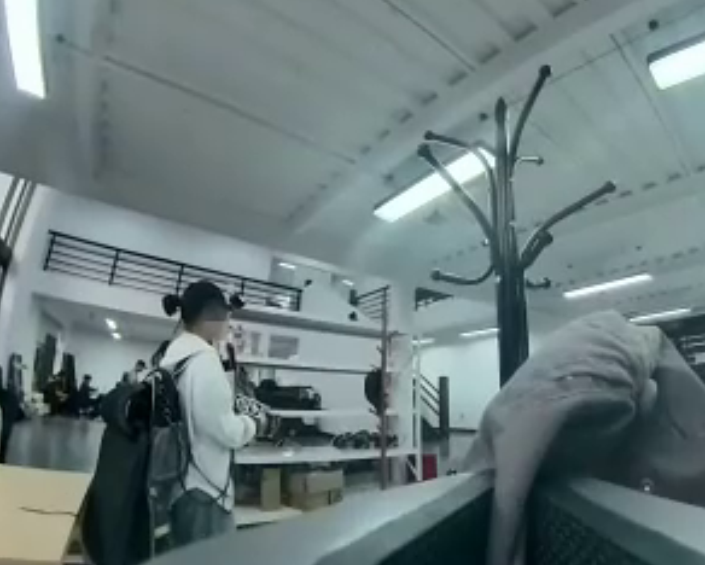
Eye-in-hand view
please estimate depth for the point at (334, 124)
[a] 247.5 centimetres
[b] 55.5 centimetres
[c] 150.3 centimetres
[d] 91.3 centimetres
[a]

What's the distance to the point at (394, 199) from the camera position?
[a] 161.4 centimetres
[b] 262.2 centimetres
[b]

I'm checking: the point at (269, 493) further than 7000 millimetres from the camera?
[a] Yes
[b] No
[b]

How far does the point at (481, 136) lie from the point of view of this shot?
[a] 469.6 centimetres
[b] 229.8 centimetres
[b]

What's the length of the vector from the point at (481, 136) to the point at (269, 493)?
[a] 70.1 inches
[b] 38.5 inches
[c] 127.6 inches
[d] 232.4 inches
[c]

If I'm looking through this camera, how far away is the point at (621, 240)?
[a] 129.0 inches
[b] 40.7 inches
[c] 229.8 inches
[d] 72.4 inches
[a]

